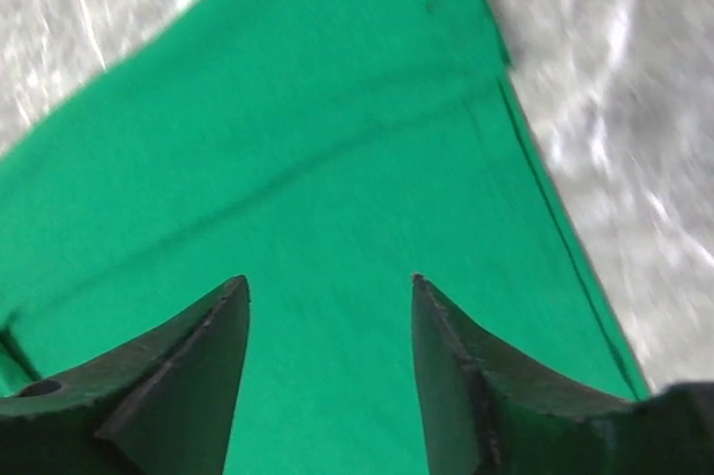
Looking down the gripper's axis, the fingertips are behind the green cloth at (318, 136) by 0.12 metres.
